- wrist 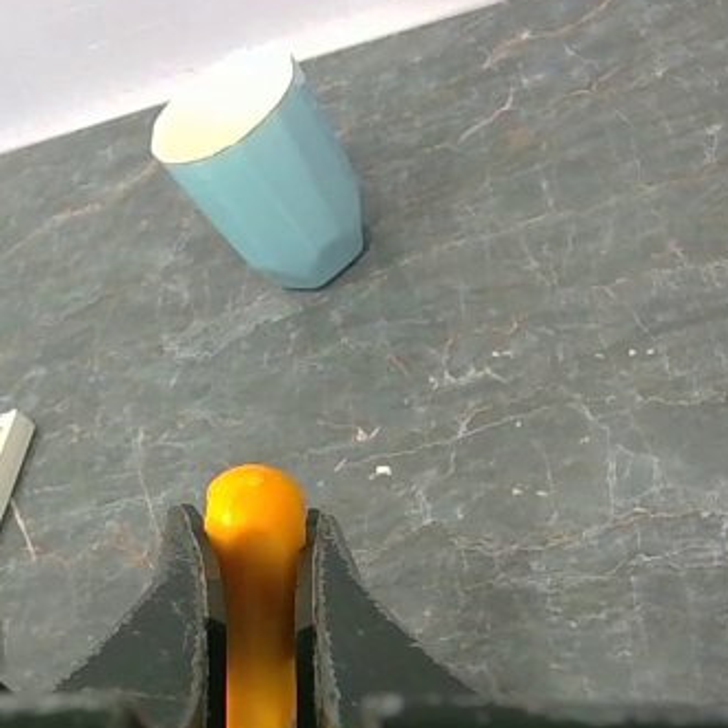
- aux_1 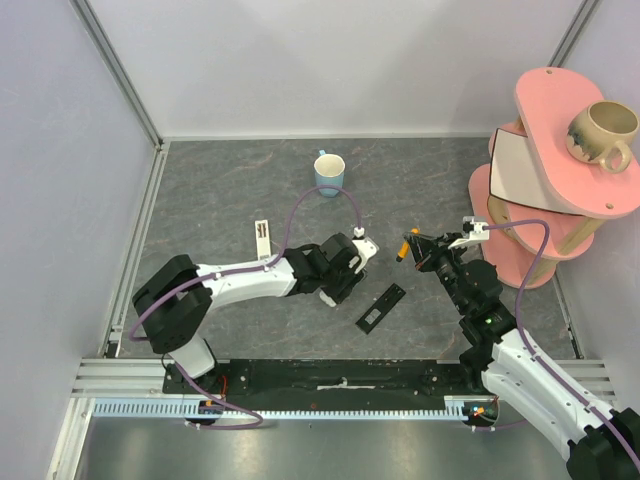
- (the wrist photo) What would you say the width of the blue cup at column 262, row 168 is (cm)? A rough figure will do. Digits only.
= 8
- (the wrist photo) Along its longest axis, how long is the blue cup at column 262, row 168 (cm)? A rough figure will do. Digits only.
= 13
